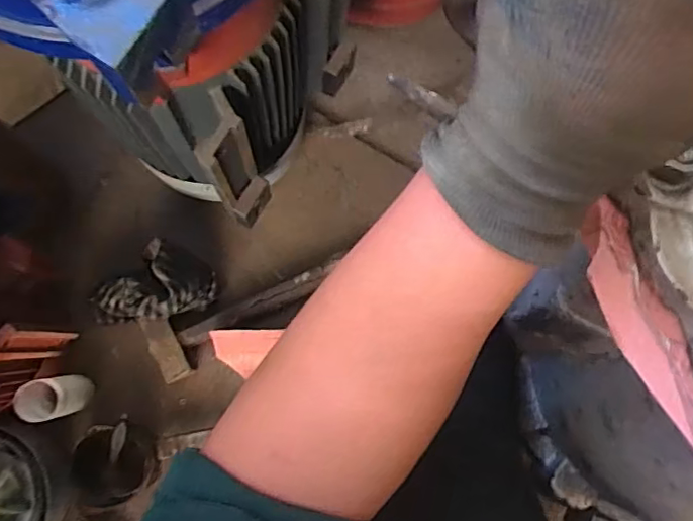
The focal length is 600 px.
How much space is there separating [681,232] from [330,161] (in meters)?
0.696

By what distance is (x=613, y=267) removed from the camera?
0.994ft

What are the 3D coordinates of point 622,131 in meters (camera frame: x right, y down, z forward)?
(0.082, -0.039, 0.180)

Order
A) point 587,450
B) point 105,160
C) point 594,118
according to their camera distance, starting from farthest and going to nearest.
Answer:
1. point 105,160
2. point 587,450
3. point 594,118

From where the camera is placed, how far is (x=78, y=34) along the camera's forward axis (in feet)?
0.937

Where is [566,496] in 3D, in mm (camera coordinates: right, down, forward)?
(207, 222, 566)

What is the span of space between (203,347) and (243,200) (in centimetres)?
24.6

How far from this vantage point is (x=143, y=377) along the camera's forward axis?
34.18 inches

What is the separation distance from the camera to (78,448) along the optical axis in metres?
0.751

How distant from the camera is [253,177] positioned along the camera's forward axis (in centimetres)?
69.4

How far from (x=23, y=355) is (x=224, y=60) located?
377 mm

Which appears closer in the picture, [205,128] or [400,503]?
[400,503]

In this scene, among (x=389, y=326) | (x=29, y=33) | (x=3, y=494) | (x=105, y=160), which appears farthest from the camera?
(x=105, y=160)

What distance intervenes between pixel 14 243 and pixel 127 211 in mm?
271

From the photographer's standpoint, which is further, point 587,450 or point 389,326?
point 587,450

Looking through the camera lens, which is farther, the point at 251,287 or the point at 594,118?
the point at 251,287

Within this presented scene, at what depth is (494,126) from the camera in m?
0.216

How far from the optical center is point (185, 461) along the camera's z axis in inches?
12.15

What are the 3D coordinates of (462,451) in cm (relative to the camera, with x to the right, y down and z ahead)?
(9.2, 15.1, 47.7)

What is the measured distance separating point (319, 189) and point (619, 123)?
785mm

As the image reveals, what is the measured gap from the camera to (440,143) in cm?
24.3

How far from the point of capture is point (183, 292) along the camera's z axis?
2.541 feet

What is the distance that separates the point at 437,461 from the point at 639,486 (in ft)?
0.512
